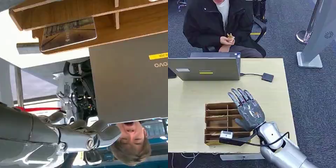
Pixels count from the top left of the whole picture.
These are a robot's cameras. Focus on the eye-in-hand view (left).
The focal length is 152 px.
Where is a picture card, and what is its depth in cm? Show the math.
Pixel: (69, 34)
Opposite edges: (41, 40), (95, 27)
Size in the image = √((95 - 41)² + (40 - 27)²) = 56 px
Real size ≈ 5.4 cm
Distance from the camera = focal length · real size / size in the image = 152 · 5.4 / 56 = 14.7 cm
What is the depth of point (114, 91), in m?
0.34
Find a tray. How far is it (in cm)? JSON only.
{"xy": [143, 20], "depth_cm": 16.9}
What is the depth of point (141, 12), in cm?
17.1
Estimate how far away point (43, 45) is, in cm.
14.4
